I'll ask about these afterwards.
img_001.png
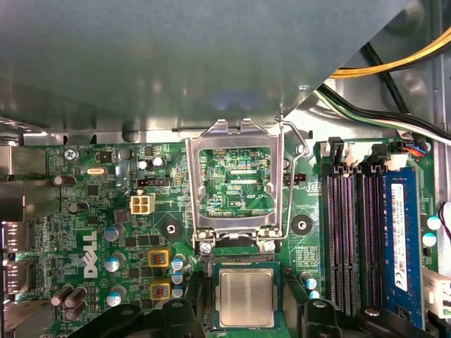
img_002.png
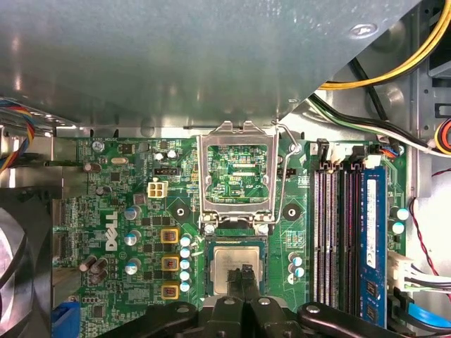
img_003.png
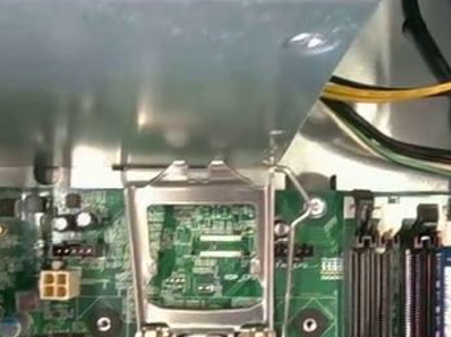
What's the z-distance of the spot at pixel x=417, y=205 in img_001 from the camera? 13.0 centimetres
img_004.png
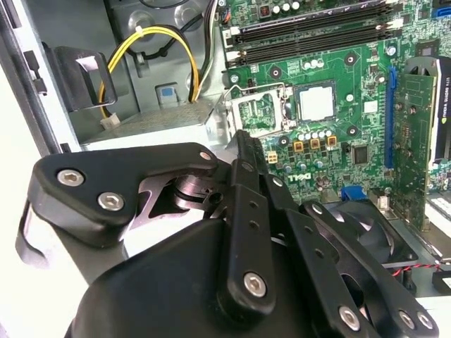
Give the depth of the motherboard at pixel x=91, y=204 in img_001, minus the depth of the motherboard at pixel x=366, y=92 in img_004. -12.9 centimetres
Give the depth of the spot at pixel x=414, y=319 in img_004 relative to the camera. 8.1 centimetres
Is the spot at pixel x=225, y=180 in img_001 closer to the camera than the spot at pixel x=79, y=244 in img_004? no
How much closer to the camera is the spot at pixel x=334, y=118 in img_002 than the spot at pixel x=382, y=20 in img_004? 7.4 centimetres
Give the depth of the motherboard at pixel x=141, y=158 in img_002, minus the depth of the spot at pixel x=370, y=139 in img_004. -11.8 centimetres
